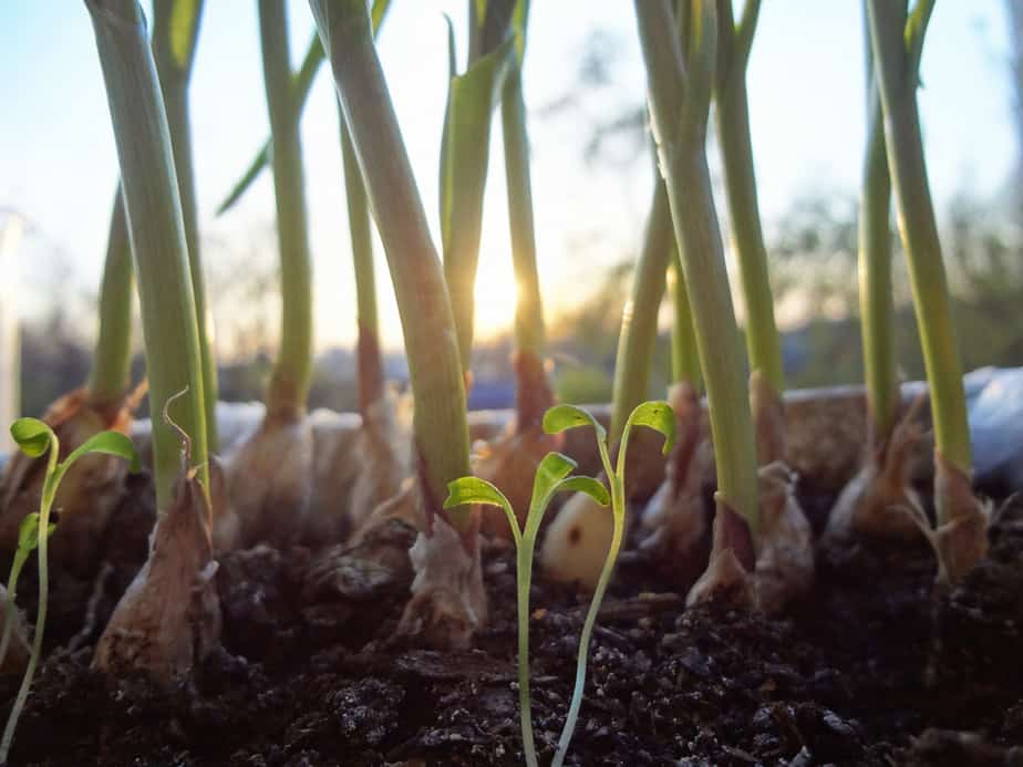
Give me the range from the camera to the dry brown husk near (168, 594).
The dry brown husk near (168, 594) sits 0.145 meters from the camera.
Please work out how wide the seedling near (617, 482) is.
A gripper closing on the seedling near (617, 482) needs an opening of about 0.014 meters.
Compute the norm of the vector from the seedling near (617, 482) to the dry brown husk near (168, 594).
Between the seedling near (617, 482) and the dry brown husk near (168, 594), the distance is 0.066 meters.
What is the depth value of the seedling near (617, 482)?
Measured from the camera, the seedling near (617, 482) is 0.121 meters away.
